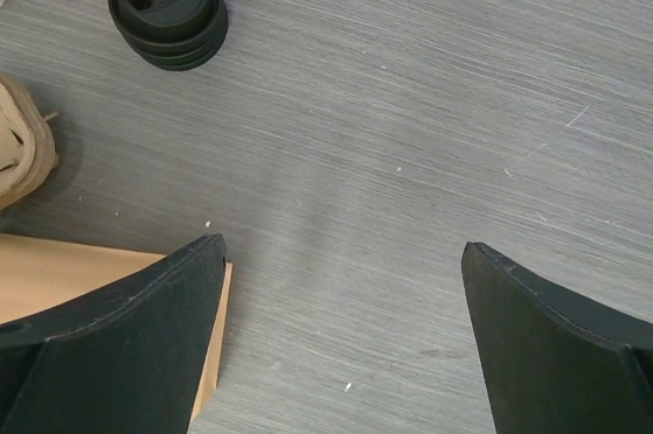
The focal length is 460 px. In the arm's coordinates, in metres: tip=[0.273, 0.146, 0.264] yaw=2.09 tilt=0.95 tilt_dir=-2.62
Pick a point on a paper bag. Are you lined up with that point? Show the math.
Paper bag: pixel (46, 270)
Going straight down, the gripper lands at: (348, 239)
Offset right in the image ≈ -0.206 m
Offset up in the image ≈ -0.022 m
Image right, in the arm's axes = (cos(yaw), sin(yaw)) = (cos(2.09), sin(2.09)) = (-0.496, 0.868)
Image up, in the arm's axes = (-sin(yaw), cos(yaw)) = (-0.868, -0.496)
Move = offset right * image right + offset up * image up = -0.206 * (-0.496, 0.868) + (-0.022) * (-0.868, -0.496) = (0.121, -0.168) m
Target = tip + move = (0.273, 0.146) + (0.121, -0.168) = (0.394, -0.022) m
Length of the move = sqrt(0.121^2 + (-0.168)^2) = 0.207 m
Lined up (within 0.02 m)? 0.207 >= 0.02, so no
